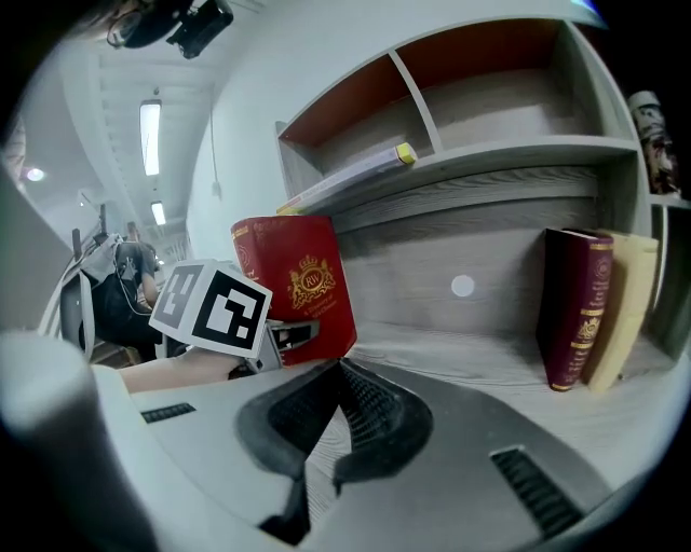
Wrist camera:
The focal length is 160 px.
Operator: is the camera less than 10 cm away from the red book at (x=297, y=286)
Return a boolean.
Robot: False
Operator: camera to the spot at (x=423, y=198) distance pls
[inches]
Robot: Roughly 11.1 in.
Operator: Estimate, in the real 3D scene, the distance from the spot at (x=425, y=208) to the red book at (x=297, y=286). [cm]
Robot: Roughly 27.8 cm.
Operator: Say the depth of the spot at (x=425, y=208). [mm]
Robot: Roughly 289 mm.
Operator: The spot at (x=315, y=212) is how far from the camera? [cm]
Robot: Roughly 35.0 cm.
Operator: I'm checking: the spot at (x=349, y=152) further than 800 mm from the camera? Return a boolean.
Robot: False
